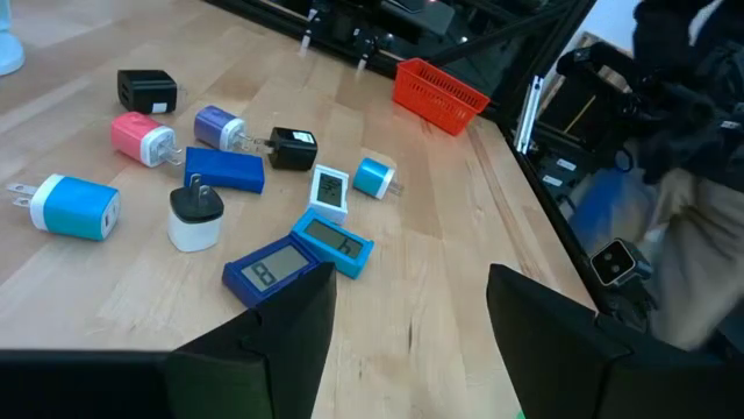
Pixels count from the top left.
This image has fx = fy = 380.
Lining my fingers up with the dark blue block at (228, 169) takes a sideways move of 5.3 in to the left.
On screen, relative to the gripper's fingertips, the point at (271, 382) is lower.
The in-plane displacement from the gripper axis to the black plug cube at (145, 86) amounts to 8.6 in to the left and 1.9 in up.
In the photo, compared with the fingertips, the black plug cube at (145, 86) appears higher.
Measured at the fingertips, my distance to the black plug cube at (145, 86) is 13.3 in.
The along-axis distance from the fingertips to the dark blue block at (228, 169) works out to 8.3 in.
